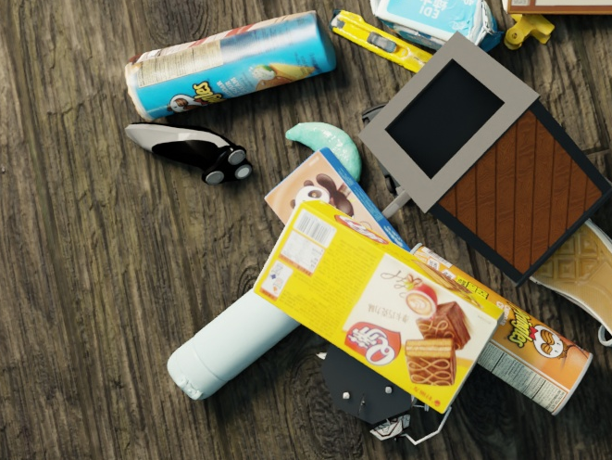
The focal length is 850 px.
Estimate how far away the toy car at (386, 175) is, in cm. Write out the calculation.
Edges: (377, 105), (405, 204)
True size across the view ≈ 11.4 cm
Size in pixels = sqrt((405 - 377)^2 + (204 - 105)^2) = 103 px
Depth = focal length * true size / size in pixels = 850 * 11.4 / 103 = 94.1 cm
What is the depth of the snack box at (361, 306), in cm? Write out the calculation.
Edges: (277, 239), (475, 363)
True size across the view ≈ 23.4 cm
Size in pixels = sqrt((475 - 277)^2 + (363 - 239)^2) = 234 px
Depth = focal length * true size / size in pixels = 850 * 23.4 / 234 = 85.0 cm
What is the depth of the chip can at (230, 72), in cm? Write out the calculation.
Edges: (127, 93), (329, 37)
True size across the view ≈ 23.7 cm
Size in pixels = sqrt((329 - 127)^2 + (93 - 37)^2) = 210 px
Depth = focal length * true size / size in pixels = 850 * 23.7 / 210 = 95.9 cm
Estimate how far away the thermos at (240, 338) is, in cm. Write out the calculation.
Edges: (177, 386), (275, 306)
True size across the view ≈ 14.1 cm
Size in pixels = sqrt((275 - 177)^2 + (386 - 306)^2) = 127 px
Depth = focal length * true size / size in pixels = 850 * 14.1 / 127 = 94.4 cm
